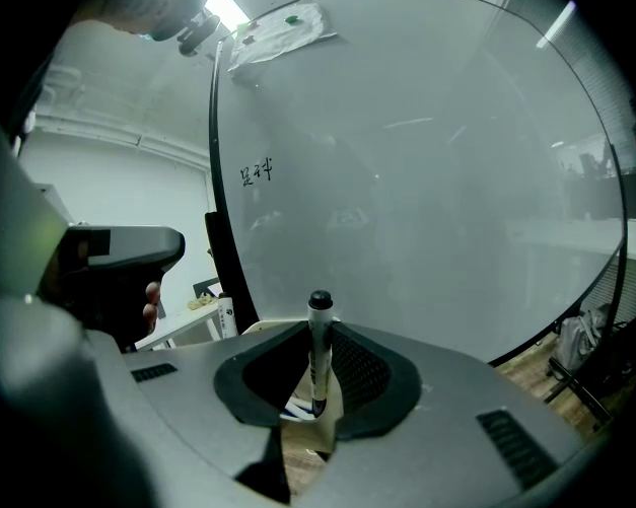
For the point at x=326, y=337 versus the point at x=340, y=125, closer to the camera is the point at x=326, y=337.
For the point at x=204, y=263 versus the point at x=326, y=296, closer to the camera is the point at x=326, y=296.
For the point at x=190, y=306 versus the black cap @ x=320, y=299, closer to the camera is the black cap @ x=320, y=299.
The distance from the camera to the point at x=428, y=267 is 14.3 cm.
